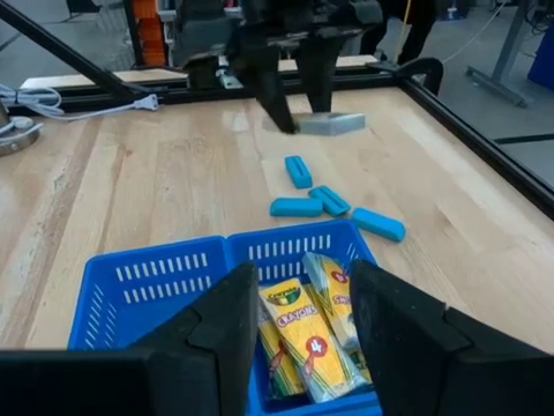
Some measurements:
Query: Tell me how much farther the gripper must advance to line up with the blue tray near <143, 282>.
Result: Approx. 7.2 inches.
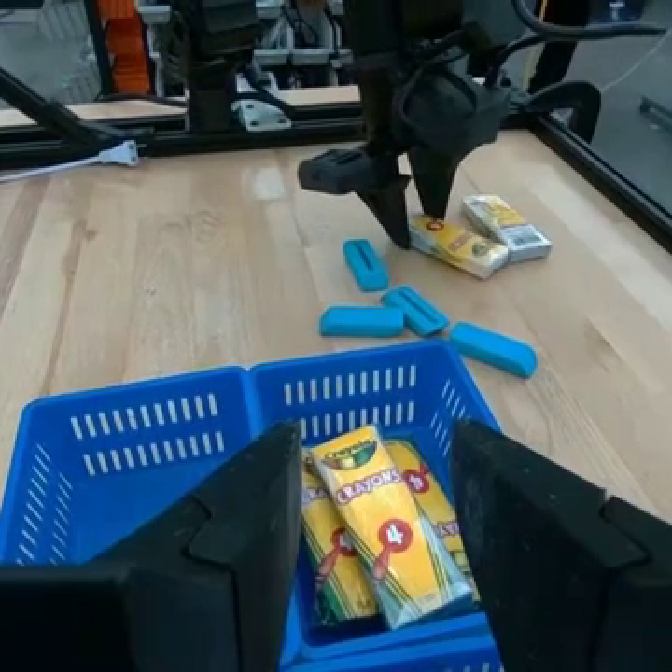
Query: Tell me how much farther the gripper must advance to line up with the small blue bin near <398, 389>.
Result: Approx. 8.5 inches.
